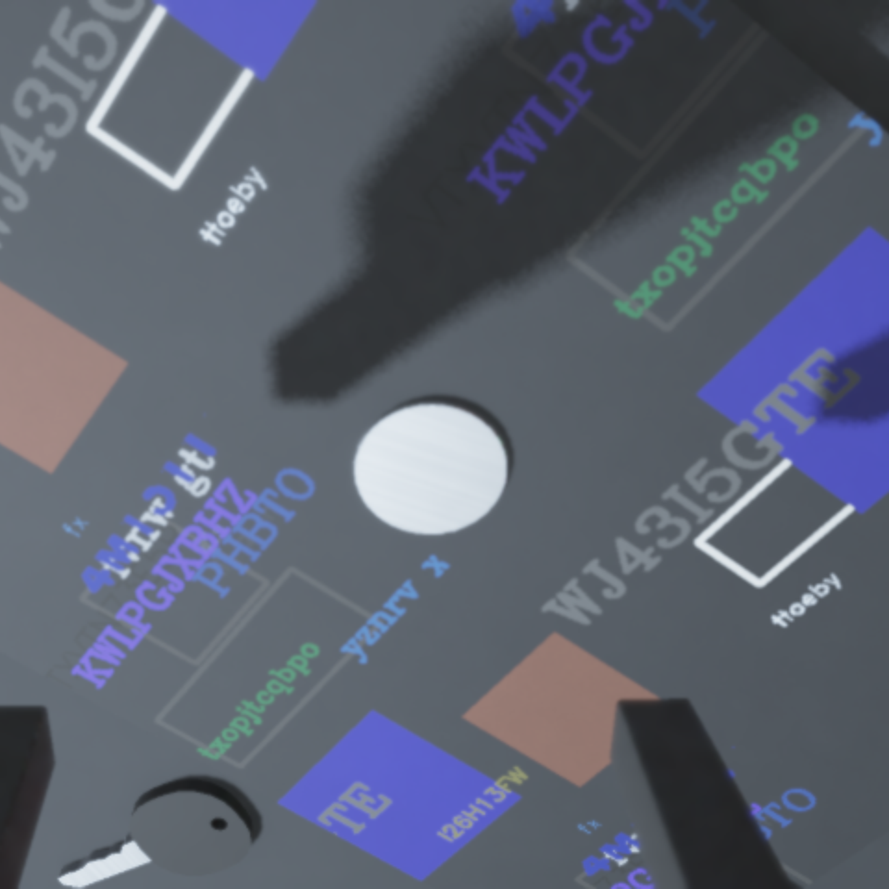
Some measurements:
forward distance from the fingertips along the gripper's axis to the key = 2.7 in.
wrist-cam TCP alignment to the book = 0.3 in to the left, 2.0 in up.
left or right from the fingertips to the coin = Right.
